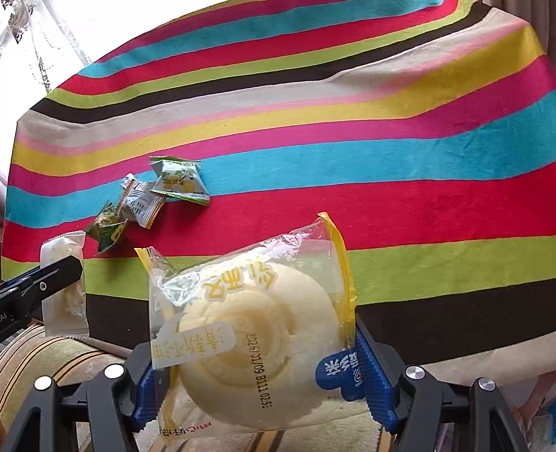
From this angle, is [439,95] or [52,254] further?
[439,95]

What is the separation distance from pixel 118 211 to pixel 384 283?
267mm

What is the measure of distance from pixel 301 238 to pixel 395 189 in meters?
0.151

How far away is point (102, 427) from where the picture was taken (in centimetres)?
4.0

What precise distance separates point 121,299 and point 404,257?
0.243 m

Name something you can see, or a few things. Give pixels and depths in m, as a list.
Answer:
- biscuit pack (69, 307): 0.132 m

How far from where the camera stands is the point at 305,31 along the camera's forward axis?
414 millimetres

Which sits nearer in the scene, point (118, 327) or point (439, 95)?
point (118, 327)

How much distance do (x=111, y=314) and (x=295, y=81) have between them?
403 millimetres

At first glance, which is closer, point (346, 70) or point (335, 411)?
point (335, 411)

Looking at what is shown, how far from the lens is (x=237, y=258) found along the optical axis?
9.4 centimetres

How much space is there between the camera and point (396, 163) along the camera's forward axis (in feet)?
0.774

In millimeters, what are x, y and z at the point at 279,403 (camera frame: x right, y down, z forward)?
(1, 58, 73)

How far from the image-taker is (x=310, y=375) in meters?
0.077

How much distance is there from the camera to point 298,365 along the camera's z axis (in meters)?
0.078

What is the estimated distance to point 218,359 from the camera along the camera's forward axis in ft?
0.248

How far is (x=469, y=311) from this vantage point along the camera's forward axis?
5.59 inches

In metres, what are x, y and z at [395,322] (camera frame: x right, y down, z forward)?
(0.078, 0.061, 0.152)
